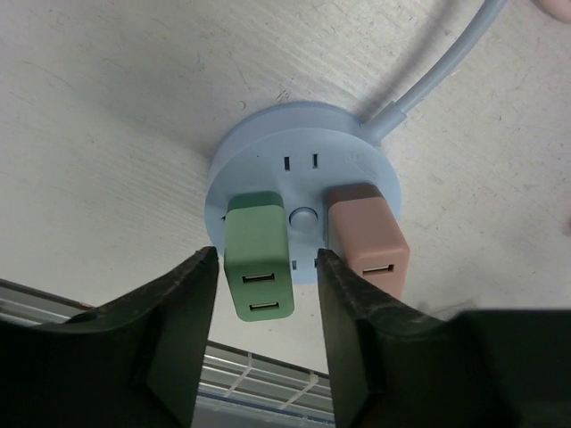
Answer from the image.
Prompt: Work out how far the gripper fingertips are from the green plug.
Options: 0.5 inches | 1.1 inches | 2.4 inches
Response: 0.5 inches

